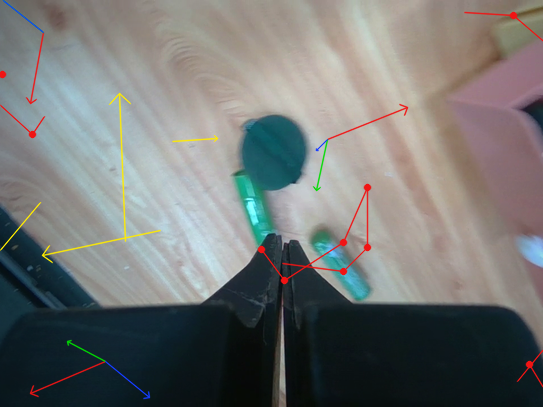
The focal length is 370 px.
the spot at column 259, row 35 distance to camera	244 millimetres
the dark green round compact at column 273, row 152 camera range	266 millimetres
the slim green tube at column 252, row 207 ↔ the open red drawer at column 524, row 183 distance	171 millimetres
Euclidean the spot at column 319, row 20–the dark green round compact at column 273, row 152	95 millimetres
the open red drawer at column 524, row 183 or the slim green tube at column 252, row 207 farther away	The slim green tube
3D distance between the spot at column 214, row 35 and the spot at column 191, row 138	71 millimetres
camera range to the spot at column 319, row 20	244 millimetres
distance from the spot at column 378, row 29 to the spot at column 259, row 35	83 millimetres
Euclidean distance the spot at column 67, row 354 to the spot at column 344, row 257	268 millimetres
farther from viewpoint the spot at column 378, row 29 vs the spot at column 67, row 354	The spot at column 378, row 29
